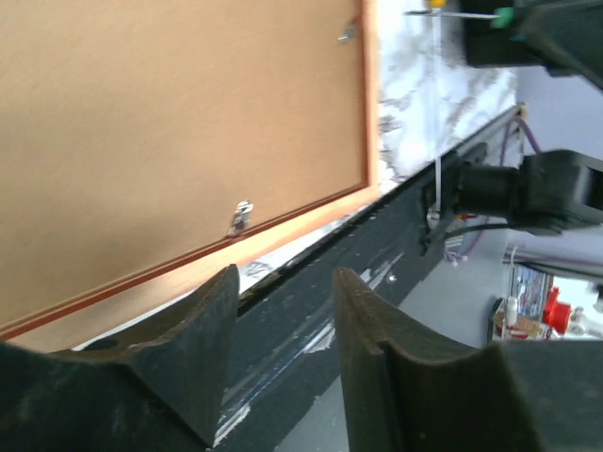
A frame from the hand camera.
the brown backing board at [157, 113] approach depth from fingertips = 6.2 centimetres
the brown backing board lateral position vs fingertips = 5.8 centimetres to the left
